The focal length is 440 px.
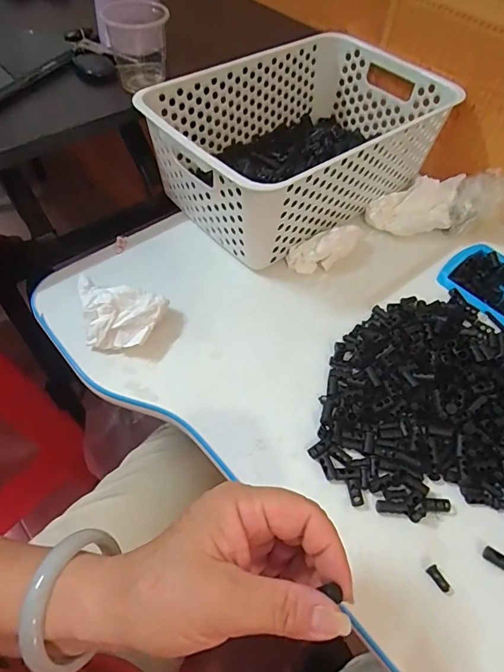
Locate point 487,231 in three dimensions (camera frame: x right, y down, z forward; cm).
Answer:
(26.6, -11.8, 50.1)

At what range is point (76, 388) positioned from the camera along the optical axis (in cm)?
89.6

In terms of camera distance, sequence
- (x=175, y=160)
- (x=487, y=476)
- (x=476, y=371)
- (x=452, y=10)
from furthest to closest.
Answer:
(x=452, y=10) → (x=175, y=160) → (x=476, y=371) → (x=487, y=476)

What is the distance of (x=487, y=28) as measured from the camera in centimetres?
47.0

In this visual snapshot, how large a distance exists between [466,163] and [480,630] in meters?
0.482

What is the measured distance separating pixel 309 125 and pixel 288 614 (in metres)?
0.594

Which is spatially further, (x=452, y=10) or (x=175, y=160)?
(x=452, y=10)

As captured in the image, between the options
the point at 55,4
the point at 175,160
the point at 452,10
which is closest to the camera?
the point at 175,160

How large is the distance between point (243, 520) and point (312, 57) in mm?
568

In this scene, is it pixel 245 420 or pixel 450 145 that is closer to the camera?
pixel 245 420

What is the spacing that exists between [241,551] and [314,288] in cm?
29.5

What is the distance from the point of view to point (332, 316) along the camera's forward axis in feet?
1.413

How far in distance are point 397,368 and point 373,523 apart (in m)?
0.128

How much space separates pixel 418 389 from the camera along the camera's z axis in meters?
0.365

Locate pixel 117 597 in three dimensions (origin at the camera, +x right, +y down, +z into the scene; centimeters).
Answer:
(-6.1, 11.8, 20.1)

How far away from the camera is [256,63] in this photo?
52.3 cm

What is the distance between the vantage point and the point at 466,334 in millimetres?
409

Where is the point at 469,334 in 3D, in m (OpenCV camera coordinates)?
(0.202, -0.001, 0.411)

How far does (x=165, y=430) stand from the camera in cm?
53.0

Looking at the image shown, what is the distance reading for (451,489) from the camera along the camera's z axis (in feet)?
1.092

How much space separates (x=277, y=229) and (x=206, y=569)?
303 mm

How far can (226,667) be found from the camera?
0.756m

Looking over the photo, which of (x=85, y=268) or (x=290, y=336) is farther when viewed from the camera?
(x=85, y=268)
